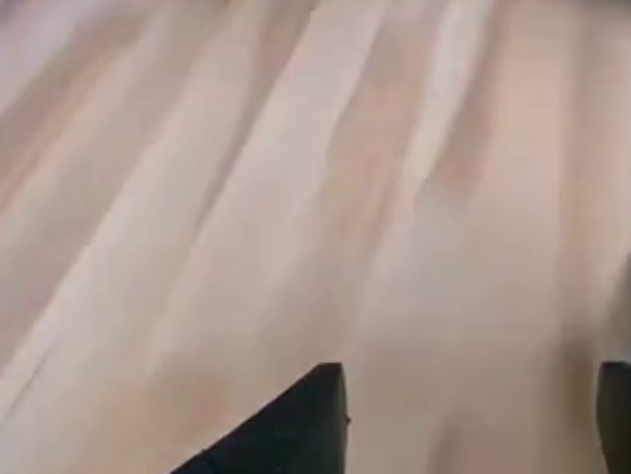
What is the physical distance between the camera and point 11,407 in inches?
11.20

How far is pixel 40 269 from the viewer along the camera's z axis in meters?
0.328

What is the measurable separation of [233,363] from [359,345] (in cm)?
5.6

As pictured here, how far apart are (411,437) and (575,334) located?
101 mm

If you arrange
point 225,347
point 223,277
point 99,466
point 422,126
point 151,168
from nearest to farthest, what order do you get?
point 99,466 → point 225,347 → point 223,277 → point 151,168 → point 422,126

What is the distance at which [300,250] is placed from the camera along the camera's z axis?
13.52 inches

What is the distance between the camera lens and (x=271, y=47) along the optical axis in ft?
1.476

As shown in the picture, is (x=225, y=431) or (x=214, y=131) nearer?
(x=225, y=431)

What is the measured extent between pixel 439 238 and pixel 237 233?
102 mm

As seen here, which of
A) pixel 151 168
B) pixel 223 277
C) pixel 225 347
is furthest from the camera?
pixel 151 168

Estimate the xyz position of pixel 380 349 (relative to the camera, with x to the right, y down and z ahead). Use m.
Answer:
(0.030, 0.051, 0.309)

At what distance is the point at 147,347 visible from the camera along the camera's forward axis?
30.4 cm

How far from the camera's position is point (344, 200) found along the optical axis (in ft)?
1.206

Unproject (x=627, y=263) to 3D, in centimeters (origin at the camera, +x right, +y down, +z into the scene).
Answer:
(16.9, 1.4, 35.0)

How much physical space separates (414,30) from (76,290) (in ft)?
0.936

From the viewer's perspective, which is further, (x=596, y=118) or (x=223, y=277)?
(x=596, y=118)

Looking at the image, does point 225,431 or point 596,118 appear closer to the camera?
point 225,431

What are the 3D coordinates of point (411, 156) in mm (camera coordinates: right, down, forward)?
(56, -46, 393)

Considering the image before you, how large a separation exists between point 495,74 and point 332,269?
0.201 m

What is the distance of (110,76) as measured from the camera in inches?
16.50

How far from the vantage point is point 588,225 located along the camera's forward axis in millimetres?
365

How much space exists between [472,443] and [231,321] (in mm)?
120

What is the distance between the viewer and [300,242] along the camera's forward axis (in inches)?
13.64
